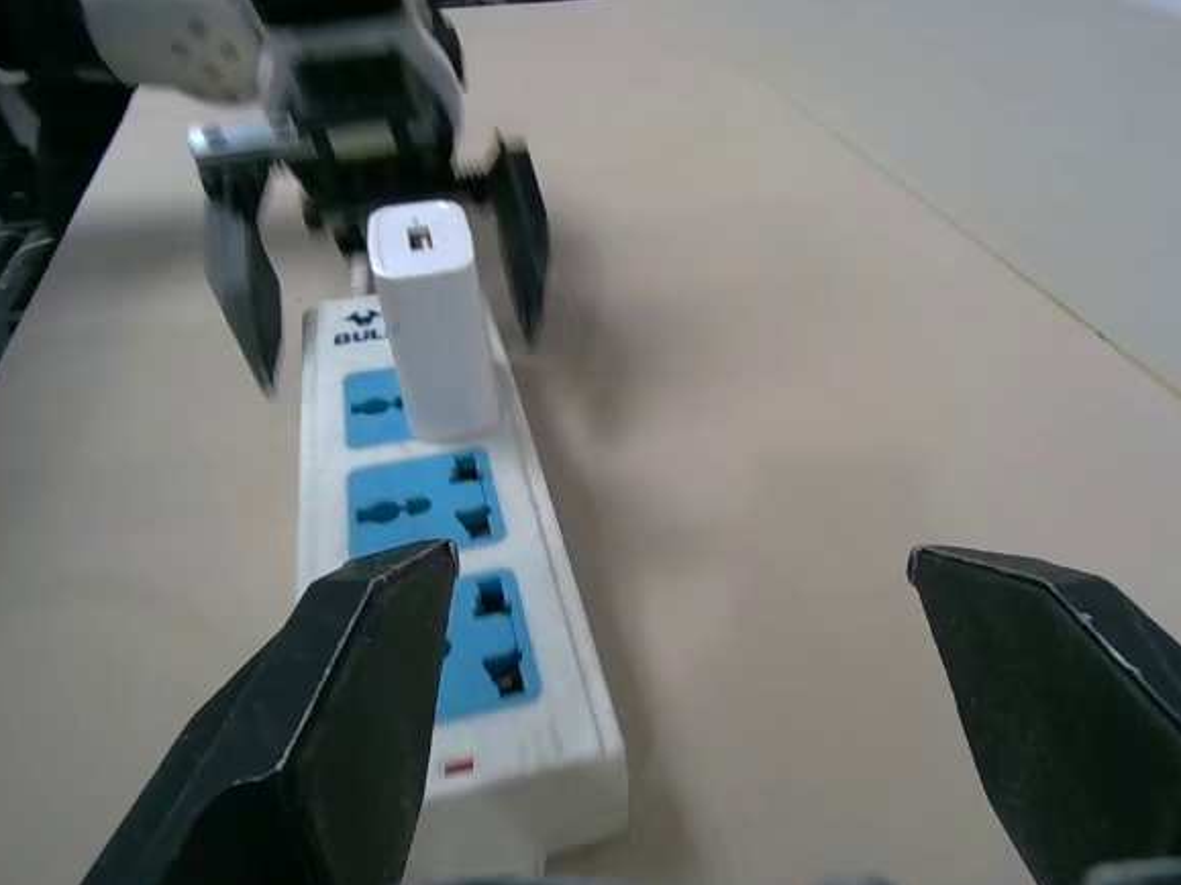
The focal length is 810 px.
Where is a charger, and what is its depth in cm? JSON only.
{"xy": [437, 323], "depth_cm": 17.8}
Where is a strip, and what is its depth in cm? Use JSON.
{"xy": [468, 631], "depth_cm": 15.7}
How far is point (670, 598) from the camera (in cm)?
20.2
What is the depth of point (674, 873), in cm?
15.3
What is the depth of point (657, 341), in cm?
28.2
